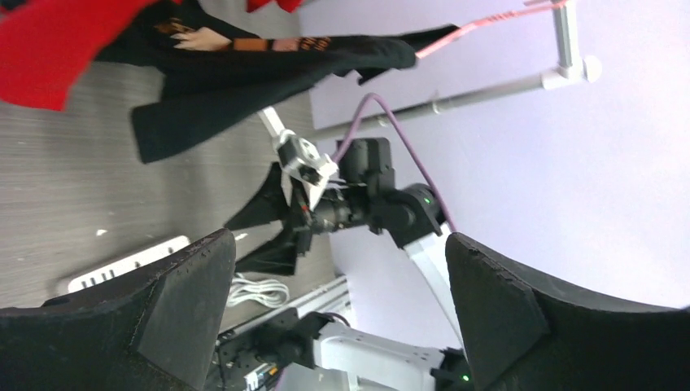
Tell me if point (x=589, y=314) is nearer to the camera than 3 centimeters.
Answer: Nope.
Tell me if point (x=547, y=169) is nearer to the camera than 140 centimeters.
Answer: Yep.
Tell me if point (x=495, y=42) is nearer to the camera than 160 centimeters.
Answer: Yep.
Tell me if point (x=87, y=361) is nearer to the camera than 12 centimeters.
Answer: Yep.
Tell me if point (x=477, y=282) is nearer to the camera than 5 centimeters.
Answer: Nope.
Tell me if point (x=385, y=33) is nearer to the camera than 40 centimeters.
Answer: Nope.
What's the distance to point (x=361, y=279) from the camera position? Round it.
Answer: About 90 centimeters.
Tell me how far it is between point (x=385, y=33) and point (x=495, y=42). Round it.
Answer: About 25 centimeters.
